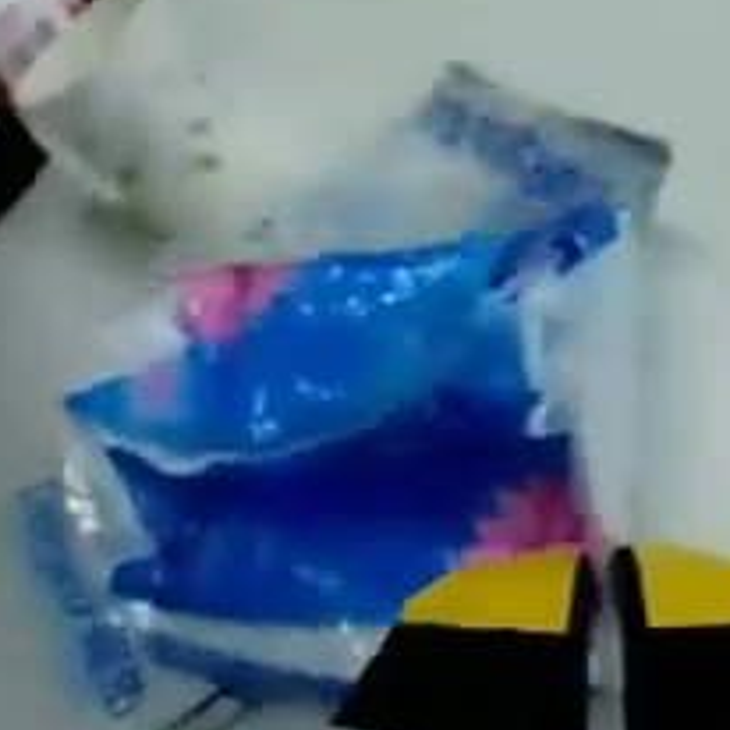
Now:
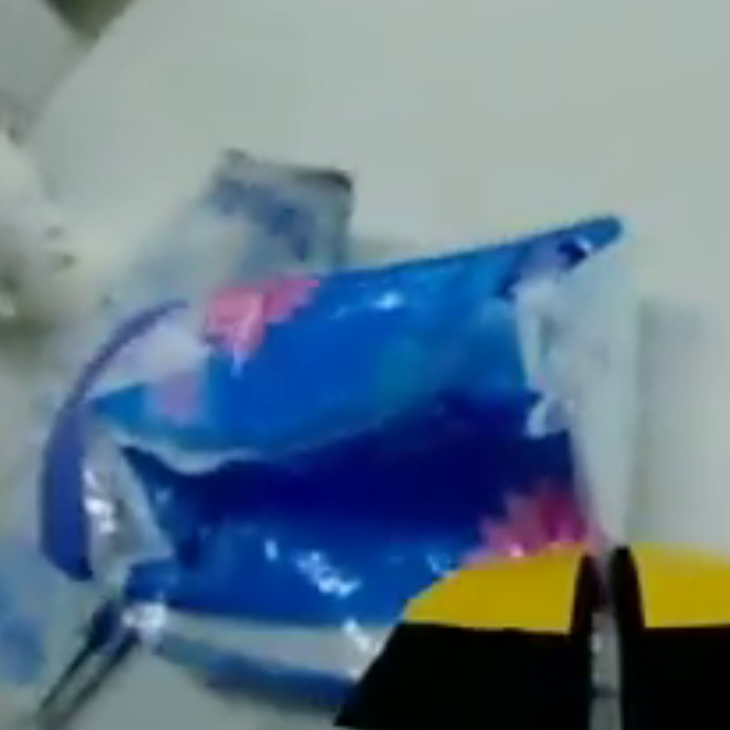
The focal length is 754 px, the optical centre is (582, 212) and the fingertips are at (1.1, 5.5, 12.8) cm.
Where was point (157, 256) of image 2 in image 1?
[349, 188]
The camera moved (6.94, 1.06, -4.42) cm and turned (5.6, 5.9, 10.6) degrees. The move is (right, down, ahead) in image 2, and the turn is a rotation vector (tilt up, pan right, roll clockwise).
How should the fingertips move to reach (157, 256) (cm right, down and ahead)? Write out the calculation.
Match in image 1: (349, 188)
Lens distortion: too large to triangulate
Estimated depth ≈ 26.4 cm
Right of the camera ≈ -16.8 cm
Down from the camera ≈ 1.8 cm
Offset = (right, down, depth) - fingertips = (-16.8, 1.8, 26.4) - (1.1, 5.5, 12.8) = (-17.9, -3.7, 13.6) cm
Would the fingertips close on that exact spot? no
